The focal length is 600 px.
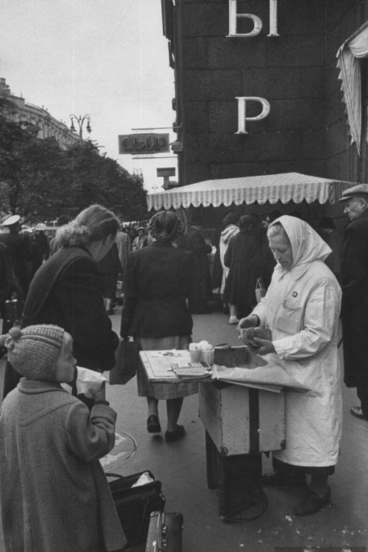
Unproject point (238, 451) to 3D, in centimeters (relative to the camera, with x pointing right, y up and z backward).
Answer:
(31, -100, -341)

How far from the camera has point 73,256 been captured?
3338 mm

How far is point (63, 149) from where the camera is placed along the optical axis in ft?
112

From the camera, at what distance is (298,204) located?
1412cm

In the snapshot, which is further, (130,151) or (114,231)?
(130,151)

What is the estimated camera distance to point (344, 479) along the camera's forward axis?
4.10 metres

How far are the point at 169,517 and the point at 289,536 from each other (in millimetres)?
814

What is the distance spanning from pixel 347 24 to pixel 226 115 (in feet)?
10.8

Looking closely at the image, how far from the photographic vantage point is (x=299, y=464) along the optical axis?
3492mm

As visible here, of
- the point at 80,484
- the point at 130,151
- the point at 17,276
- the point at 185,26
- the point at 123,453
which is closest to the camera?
the point at 80,484

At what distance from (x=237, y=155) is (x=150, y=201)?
3156 mm

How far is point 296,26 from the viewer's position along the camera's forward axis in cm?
1376

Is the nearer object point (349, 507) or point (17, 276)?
point (349, 507)

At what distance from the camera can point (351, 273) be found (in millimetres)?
4902

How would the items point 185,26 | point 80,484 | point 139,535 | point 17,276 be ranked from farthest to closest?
point 185,26 → point 17,276 → point 139,535 → point 80,484

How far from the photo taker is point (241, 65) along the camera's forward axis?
1393 centimetres

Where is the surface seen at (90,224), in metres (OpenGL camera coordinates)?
(-0.55, 0.31, -3.53)

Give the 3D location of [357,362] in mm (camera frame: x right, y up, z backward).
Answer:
(1424, -708, -4922)

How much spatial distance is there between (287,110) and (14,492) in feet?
42.8

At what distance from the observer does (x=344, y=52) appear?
8133 mm

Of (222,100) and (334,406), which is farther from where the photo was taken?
(222,100)

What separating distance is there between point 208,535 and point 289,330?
50.4 inches

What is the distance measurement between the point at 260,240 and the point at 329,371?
7117 mm
